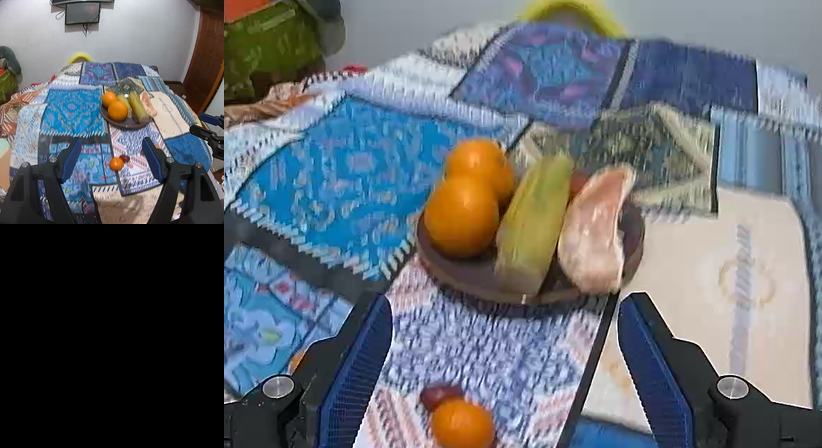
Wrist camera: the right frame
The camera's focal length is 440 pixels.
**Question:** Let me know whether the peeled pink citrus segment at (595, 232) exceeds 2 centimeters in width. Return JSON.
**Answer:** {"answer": true}

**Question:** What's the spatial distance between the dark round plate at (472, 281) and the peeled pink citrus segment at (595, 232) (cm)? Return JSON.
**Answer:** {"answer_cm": 9.7}

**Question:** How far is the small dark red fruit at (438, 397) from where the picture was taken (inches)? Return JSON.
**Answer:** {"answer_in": 9.7}

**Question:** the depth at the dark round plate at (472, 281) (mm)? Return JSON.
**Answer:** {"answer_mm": 320}

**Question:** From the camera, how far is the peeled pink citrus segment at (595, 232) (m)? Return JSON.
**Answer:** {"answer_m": 0.304}

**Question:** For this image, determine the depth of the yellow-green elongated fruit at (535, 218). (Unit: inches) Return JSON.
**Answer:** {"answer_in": 11.9}

